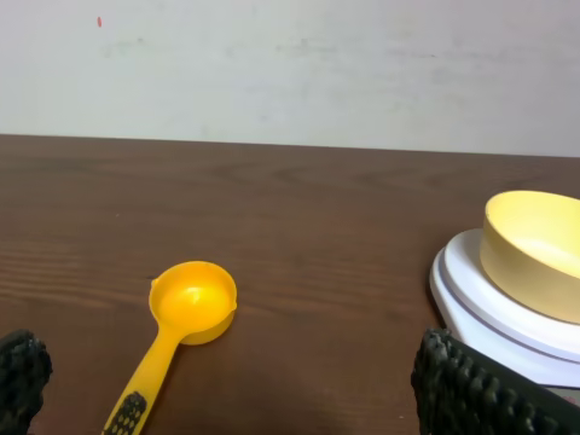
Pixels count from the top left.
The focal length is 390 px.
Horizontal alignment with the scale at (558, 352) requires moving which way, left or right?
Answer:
Right
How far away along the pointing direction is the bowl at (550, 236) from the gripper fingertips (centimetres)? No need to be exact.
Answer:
21 cm
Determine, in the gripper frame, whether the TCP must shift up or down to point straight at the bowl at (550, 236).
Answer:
Down
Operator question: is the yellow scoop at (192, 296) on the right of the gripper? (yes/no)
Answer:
No
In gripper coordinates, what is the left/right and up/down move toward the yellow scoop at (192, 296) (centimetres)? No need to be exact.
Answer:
Left by 3 cm and down by 12 cm
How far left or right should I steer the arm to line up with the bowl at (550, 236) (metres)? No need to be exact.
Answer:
Right by 0.26 m
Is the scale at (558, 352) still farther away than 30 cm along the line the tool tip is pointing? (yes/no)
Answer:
No
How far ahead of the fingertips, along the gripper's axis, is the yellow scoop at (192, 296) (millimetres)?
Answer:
179 mm
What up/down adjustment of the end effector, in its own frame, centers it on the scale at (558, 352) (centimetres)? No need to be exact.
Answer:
Down by 12 cm
